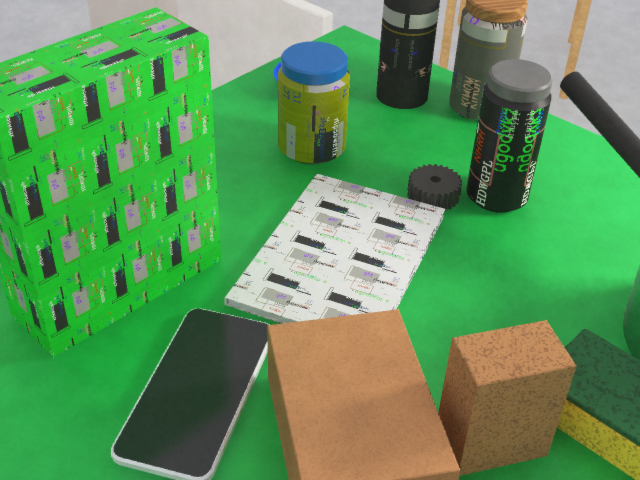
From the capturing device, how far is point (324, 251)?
2.586 ft

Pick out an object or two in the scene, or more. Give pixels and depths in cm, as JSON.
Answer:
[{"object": "jar", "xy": [483, 48], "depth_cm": 91.7}, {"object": "book", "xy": [337, 254], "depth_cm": 78.6}]

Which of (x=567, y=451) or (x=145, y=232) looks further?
(x=145, y=232)

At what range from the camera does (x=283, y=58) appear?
0.854 meters

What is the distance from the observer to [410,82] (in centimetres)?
97.3

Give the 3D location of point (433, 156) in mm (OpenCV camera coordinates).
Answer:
(120, -88, 925)

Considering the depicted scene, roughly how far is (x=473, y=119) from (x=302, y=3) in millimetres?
1073

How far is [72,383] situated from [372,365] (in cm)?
23.6

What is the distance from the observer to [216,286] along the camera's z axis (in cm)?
76.2

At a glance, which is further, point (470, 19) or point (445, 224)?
point (470, 19)

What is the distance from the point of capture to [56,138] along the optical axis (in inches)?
23.31

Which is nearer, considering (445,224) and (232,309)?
(232,309)

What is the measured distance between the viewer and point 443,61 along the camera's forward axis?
2725mm

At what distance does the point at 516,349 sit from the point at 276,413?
0.184 m

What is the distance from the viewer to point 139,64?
61.2 centimetres

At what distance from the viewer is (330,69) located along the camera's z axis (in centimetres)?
84.0

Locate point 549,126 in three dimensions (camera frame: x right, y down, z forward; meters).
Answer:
(0.256, -0.126, 0.976)

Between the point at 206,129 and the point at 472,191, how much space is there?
290mm
